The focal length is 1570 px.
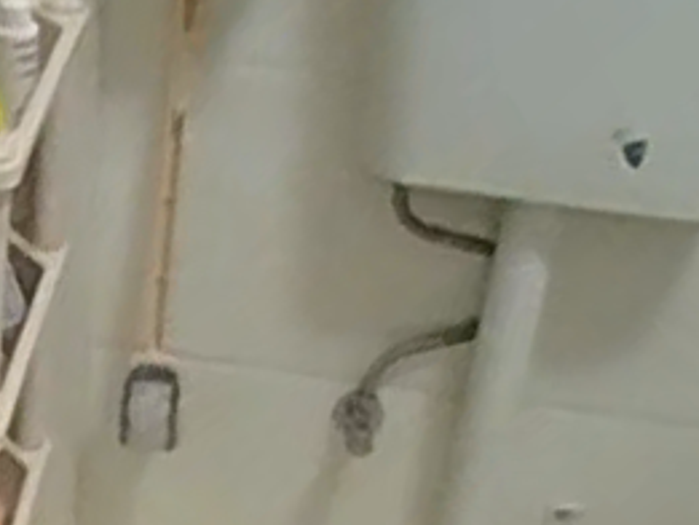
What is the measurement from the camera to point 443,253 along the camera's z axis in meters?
1.37

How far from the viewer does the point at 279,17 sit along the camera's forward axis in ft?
4.21

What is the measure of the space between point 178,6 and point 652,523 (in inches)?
25.89

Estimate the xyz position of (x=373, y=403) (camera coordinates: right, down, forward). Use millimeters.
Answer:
(22, 130, 1465)

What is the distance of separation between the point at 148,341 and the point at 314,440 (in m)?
0.19

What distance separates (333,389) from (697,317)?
321 mm

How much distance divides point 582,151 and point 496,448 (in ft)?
1.10

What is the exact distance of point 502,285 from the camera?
1375 mm

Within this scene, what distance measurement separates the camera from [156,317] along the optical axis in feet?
4.67

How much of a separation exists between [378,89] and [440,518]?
1.455 ft

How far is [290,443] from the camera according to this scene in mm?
1484

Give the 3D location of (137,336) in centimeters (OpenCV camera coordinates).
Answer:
(-19.2, 6.7, 142.8)

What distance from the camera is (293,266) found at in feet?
4.58

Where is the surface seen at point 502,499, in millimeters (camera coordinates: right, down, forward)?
(144, 227, 1533)

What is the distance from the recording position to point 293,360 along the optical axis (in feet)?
4.71

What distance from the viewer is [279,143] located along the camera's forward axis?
134.1 cm

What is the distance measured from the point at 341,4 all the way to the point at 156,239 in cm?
27.1

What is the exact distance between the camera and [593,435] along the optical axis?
1508 mm
